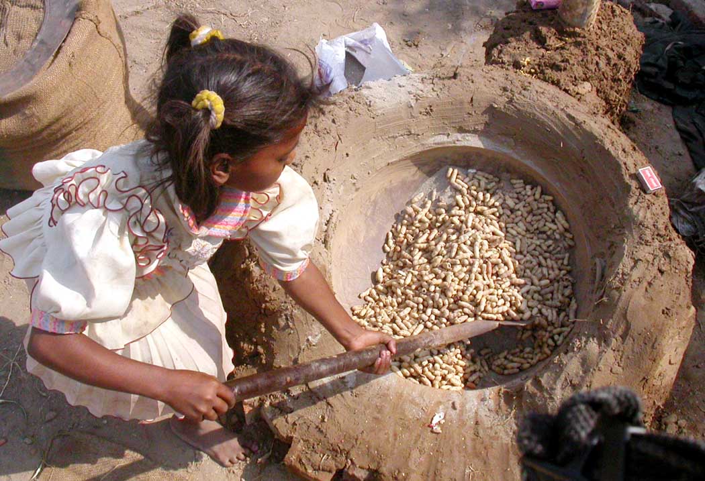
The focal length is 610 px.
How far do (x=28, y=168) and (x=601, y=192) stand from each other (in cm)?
270

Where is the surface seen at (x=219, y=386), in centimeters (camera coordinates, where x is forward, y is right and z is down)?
(166, -37, 40)

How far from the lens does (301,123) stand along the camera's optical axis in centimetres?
159

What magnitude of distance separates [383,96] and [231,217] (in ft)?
3.82

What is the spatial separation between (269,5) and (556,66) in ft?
7.66

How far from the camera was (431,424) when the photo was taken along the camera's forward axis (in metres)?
2.02

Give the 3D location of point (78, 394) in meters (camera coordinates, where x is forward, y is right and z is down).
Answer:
(1.99, -0.90, 0.51)

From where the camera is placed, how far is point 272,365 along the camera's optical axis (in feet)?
7.59

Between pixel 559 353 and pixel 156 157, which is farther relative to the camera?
pixel 559 353

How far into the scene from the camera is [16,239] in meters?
1.81

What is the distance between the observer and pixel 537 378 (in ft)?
6.70

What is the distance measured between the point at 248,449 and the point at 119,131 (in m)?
1.75

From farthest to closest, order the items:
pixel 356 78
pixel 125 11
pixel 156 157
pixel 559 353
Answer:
pixel 125 11 > pixel 356 78 > pixel 559 353 > pixel 156 157

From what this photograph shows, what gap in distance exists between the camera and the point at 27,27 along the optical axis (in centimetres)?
275

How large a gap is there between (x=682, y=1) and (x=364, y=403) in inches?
145

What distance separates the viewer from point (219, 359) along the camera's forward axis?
85.6 inches

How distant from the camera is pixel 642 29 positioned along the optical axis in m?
3.94

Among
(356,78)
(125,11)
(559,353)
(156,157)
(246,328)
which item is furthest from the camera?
(125,11)

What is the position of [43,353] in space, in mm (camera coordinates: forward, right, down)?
(1583, -807, 295)

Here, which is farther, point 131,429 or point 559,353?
point 131,429

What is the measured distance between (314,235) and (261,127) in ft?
2.04

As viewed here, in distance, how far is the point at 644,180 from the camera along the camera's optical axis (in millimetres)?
2307

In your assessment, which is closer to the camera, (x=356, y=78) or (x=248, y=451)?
(x=248, y=451)
